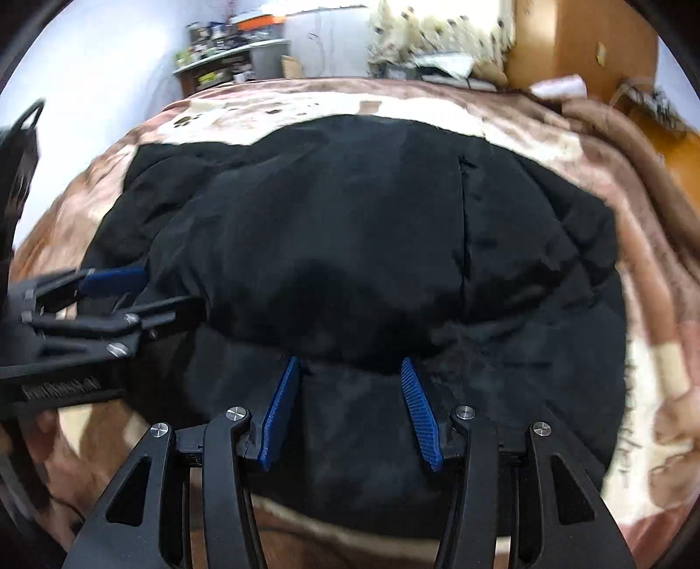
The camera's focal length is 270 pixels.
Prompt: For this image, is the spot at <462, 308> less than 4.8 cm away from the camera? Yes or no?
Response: no

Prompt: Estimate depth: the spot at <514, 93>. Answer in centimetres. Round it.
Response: about 67 cm

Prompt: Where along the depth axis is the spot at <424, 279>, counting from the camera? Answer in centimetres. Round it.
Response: about 12 cm

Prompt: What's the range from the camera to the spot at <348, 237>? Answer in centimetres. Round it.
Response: about 12 cm

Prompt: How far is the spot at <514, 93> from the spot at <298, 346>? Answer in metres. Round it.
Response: about 1.17 m

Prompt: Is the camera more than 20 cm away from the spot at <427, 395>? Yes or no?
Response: no

